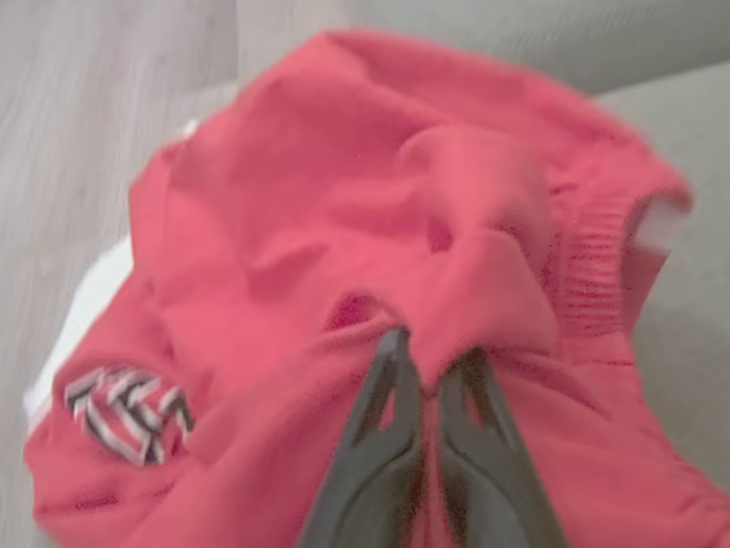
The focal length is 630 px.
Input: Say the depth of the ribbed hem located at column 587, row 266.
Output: The depth is 151 mm.
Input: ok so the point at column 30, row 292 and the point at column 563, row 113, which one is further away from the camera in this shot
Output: The point at column 30, row 292 is further.
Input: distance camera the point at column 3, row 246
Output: I'd say 1020 mm.
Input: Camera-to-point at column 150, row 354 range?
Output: Depth: 243 mm.
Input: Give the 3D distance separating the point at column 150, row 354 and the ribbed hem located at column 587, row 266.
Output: Roughly 166 mm.
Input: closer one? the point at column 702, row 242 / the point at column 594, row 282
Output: Pretty sure it's the point at column 594, row 282.
